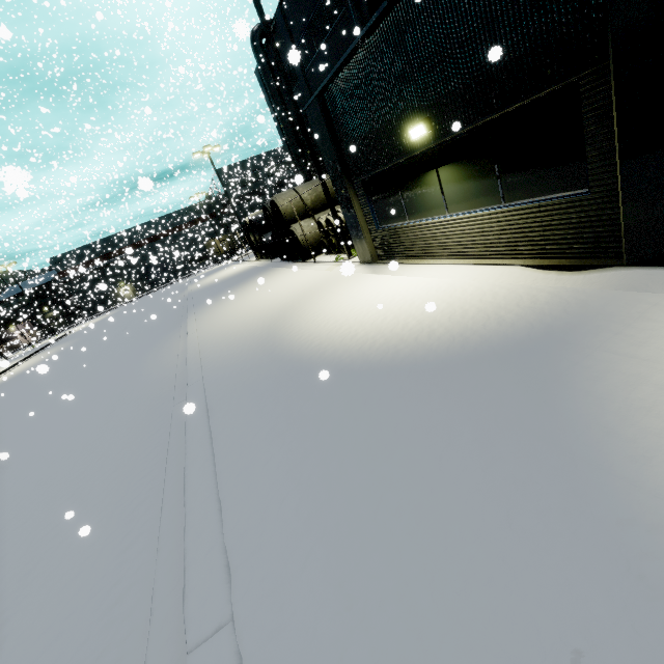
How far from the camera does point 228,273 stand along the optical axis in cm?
2841

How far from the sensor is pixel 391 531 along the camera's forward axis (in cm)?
234

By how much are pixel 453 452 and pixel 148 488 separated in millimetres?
4005

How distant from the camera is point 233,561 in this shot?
261 centimetres

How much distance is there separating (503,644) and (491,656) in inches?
3.2

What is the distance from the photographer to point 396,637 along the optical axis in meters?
1.79

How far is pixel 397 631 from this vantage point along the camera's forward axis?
181 cm

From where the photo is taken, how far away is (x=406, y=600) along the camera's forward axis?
1.95m

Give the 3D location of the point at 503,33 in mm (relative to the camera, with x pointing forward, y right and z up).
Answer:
(4828, 2497, 4338)

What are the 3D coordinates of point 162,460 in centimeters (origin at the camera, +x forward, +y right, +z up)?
(498, -254, -192)

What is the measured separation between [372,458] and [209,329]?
9.06 m

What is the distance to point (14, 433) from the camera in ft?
31.3

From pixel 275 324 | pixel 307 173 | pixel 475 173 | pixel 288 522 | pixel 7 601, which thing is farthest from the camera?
pixel 307 173

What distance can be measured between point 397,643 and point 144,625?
7.28ft

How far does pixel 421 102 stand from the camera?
662 centimetres

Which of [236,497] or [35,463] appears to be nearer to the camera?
[236,497]

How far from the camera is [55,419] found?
30.1 ft

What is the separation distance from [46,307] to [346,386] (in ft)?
230

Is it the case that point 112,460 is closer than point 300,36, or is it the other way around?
point 112,460

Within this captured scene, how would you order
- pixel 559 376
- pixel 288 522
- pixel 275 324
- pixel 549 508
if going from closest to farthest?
pixel 549 508, pixel 288 522, pixel 559 376, pixel 275 324

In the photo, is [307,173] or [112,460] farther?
[307,173]

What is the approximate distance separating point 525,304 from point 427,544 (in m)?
3.53

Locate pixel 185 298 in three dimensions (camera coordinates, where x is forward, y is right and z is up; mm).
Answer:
(25312, -11193, 2571)
